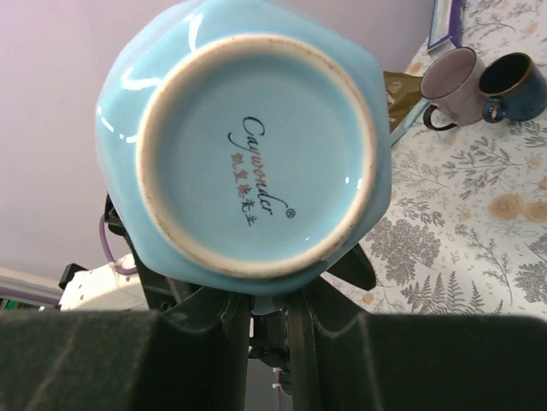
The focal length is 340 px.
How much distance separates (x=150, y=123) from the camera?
6.0cm

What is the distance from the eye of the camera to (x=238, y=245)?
7.0 centimetres

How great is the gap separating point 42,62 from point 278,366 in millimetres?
675

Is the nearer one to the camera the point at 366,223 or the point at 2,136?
the point at 366,223

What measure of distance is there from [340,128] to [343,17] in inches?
29.48

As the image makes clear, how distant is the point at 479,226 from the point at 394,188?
0.179 m

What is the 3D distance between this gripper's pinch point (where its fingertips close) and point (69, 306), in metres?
0.385

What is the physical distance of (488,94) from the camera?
1.452 ft

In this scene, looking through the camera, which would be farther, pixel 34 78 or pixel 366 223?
pixel 34 78

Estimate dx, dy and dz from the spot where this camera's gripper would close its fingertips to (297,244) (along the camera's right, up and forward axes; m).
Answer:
(0.006, 0.012, -0.078)

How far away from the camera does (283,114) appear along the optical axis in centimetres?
6.5

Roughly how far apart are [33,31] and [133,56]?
0.678 meters

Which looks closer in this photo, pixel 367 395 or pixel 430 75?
pixel 367 395

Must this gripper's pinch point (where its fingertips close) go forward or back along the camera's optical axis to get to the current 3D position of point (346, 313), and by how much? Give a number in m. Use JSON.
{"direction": "back", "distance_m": 0.074}

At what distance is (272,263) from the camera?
70 millimetres

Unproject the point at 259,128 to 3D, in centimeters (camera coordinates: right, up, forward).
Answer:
(-0.3, 1.6, 6.5)

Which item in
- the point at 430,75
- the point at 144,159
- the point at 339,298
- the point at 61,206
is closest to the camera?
the point at 144,159

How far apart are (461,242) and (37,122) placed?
2.486 feet

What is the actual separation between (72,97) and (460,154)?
0.691 metres

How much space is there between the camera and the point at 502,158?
478 millimetres

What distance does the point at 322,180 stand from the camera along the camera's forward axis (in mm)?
69

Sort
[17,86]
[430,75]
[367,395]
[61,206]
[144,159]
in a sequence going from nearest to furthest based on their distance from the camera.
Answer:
[367,395] < [144,159] < [430,75] < [17,86] < [61,206]

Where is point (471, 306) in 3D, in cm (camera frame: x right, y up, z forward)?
(25.8, -12.6, 43.5)

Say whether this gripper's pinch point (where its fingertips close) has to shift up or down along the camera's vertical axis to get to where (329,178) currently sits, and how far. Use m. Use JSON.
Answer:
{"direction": "up", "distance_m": 0.025}

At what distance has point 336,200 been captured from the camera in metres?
0.070

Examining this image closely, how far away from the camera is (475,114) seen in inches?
20.44

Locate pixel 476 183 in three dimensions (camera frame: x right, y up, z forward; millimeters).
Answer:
(301, 38, 495)
